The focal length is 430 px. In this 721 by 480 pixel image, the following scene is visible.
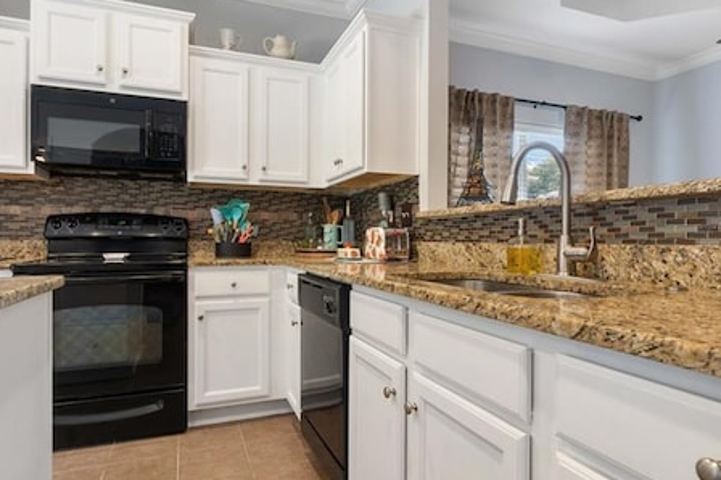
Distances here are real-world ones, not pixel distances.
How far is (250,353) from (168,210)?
112 centimetres

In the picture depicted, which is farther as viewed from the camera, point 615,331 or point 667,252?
point 667,252

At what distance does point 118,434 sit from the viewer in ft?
6.94

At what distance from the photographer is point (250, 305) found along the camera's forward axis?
242 centimetres

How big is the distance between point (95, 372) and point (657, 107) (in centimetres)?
519

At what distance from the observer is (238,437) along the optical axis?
222 cm

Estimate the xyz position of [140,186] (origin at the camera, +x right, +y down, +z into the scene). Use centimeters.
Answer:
(-141, -34, 275)

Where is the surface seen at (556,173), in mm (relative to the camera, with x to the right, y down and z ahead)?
(1767, -601, 3936)

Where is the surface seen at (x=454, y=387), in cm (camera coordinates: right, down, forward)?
(21, 32, 94)

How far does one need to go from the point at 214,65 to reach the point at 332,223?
47.2 inches

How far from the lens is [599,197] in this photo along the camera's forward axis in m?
1.28

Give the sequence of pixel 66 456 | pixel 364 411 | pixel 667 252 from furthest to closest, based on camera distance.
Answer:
pixel 66 456 → pixel 364 411 → pixel 667 252

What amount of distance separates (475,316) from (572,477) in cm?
32

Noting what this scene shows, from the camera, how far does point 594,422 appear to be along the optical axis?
1.99ft

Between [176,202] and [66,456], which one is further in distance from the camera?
[176,202]

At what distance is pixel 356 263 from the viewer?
2110 millimetres

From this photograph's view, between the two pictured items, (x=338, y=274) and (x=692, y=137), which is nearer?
(x=338, y=274)

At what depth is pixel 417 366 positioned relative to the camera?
1.09 m

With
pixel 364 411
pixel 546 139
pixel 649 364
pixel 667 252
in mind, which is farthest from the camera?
pixel 546 139

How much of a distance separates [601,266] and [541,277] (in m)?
0.17

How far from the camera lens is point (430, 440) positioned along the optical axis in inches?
40.6

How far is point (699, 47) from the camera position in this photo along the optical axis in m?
3.89

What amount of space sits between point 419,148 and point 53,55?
6.47ft
